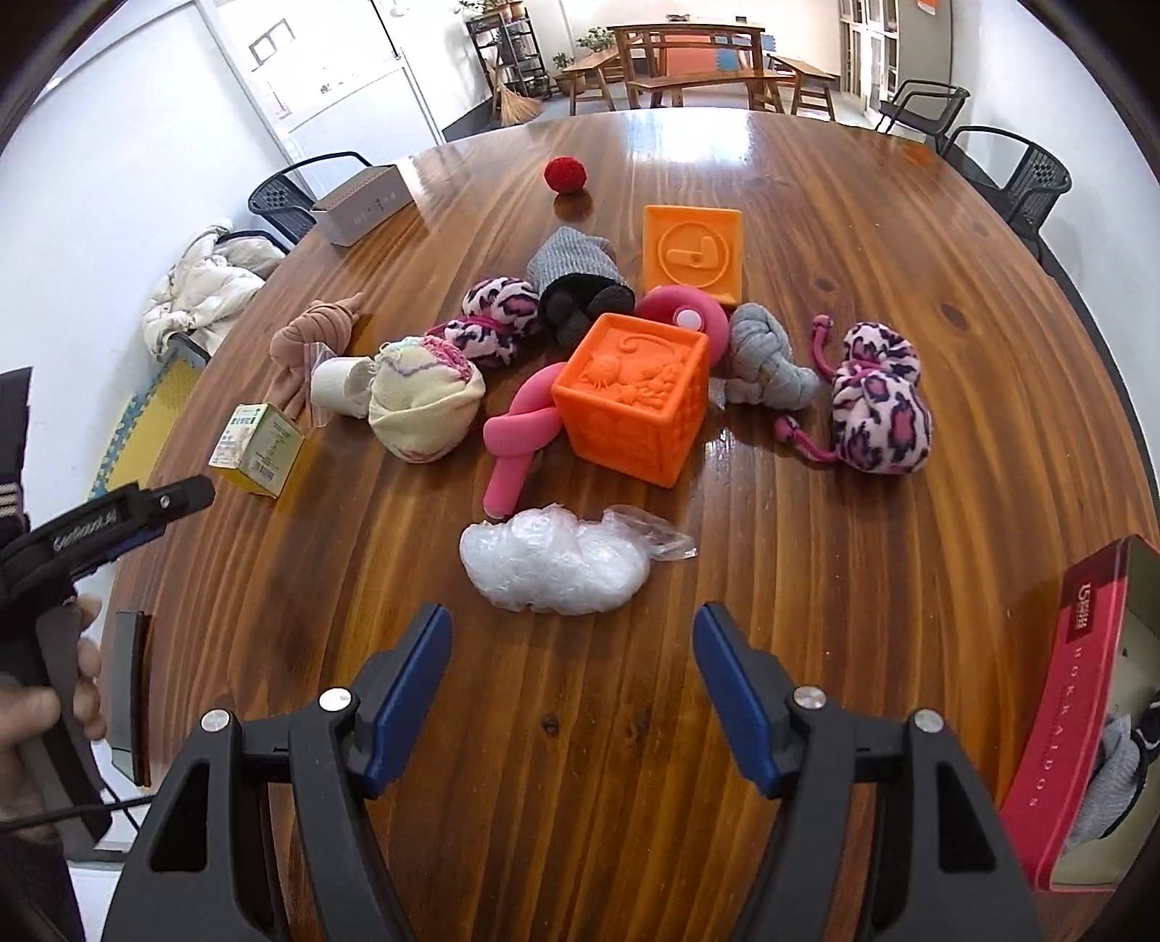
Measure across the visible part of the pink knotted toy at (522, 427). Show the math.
Real size ~ 6.8 cm
Opposite edges: (488, 486), (561, 362)
Size in the image = sqrt((561 - 488)**2 + (486 - 362)**2) = 144 px
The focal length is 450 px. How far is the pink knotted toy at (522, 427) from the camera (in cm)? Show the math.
Depth = focal length * real size / size in the image = 450 * 6.8 / 144 = 21.2 cm
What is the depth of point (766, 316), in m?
0.188
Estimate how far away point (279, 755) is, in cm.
5.9
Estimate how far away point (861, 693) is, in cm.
14.7
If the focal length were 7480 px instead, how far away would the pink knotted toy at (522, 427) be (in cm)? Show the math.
Depth = focal length * real size / size in the image = 7480 * 6.8 / 144 = 353.2 cm
